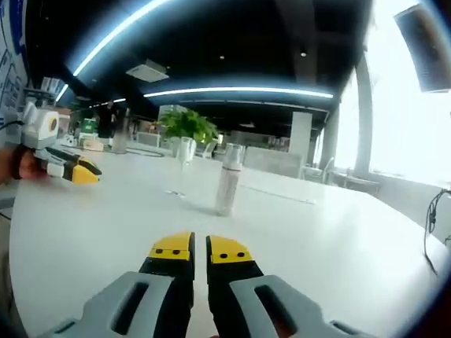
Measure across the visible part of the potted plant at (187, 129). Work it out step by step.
Physical span ~ 25.4 cm
Edge pixels: (170, 138), (208, 120)
Span in the image = sqrt((208 - 170)**2 + (138 - 120)**2) = 42 px
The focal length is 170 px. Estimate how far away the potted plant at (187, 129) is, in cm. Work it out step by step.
Depth = focal length * physical span / span in the image = 170 * 25.4 / 42 = 102.8 cm
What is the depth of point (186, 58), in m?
3.20
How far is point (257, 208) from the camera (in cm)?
33.4
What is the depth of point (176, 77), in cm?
411.4
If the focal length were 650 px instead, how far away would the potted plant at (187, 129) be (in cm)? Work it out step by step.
Depth = focal length * physical span / span in the image = 650 * 25.4 / 42 = 393.1 cm
